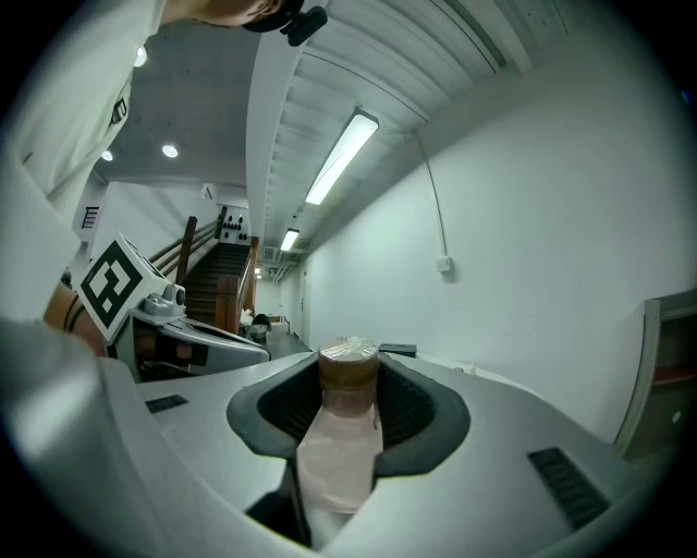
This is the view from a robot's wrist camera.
Work out how far the small bottle at pixel (x=345, y=414) is from the camera's viewpoint.

9 cm.

please estimate depth for the spot at pixel (x=243, y=160)

277 cm.

How far away from the viewer does the spot at pixel (x=253, y=275) sit?

332 cm.

The spot at pixel (x=284, y=150) — depth?

146 cm.

i need the depth for the spot at pixel (x=429, y=172)

108 cm.

Which is farther from the spot the photo was taken from, the spot at pixel (x=338, y=326) or the spot at pixel (x=208, y=237)?

The spot at pixel (x=208, y=237).

